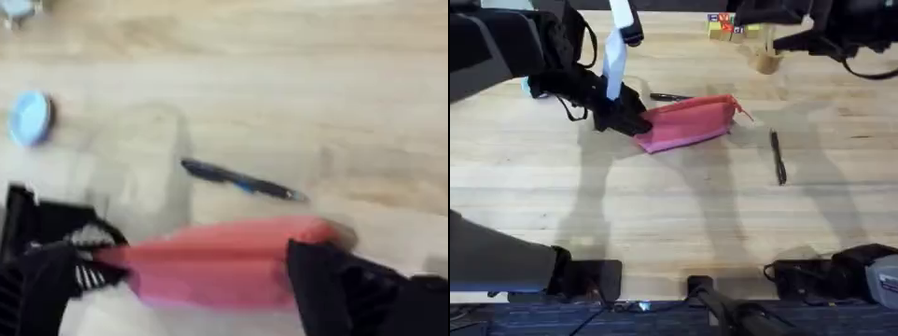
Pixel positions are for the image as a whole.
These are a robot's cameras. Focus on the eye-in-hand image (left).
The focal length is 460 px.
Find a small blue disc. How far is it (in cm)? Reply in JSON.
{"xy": [33, 118], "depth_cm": 65.2}
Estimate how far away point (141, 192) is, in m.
0.537
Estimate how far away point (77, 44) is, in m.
0.639
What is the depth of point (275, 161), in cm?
44.9
